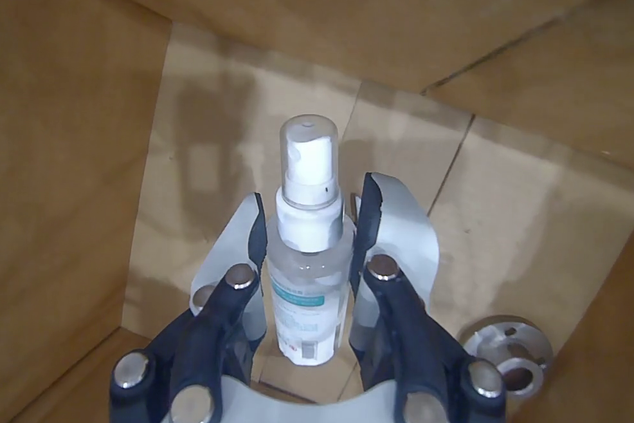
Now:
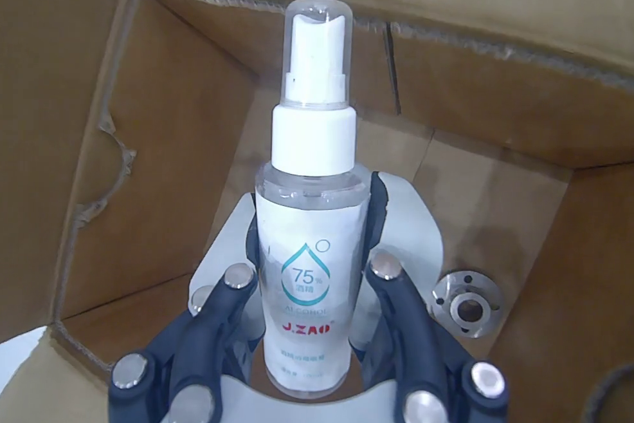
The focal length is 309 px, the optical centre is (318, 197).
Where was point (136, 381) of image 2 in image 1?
on the gripper
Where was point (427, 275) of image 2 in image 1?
moved
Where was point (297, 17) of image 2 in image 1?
moved
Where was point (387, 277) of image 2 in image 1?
moved
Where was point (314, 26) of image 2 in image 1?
moved
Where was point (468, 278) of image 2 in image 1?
[511, 330]
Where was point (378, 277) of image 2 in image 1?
moved
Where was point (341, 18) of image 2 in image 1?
moved
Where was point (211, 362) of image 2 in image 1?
on the gripper
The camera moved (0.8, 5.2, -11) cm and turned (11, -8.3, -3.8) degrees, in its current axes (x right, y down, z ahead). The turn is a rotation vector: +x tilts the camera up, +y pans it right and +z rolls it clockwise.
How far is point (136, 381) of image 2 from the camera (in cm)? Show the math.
Same point in image 1: it moves with the camera, so can't triangulate
Depth ≈ 6.5 cm
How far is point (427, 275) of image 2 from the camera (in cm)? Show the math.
Same point in image 1: it moved, so can't triangulate
Depth ≈ 9.2 cm
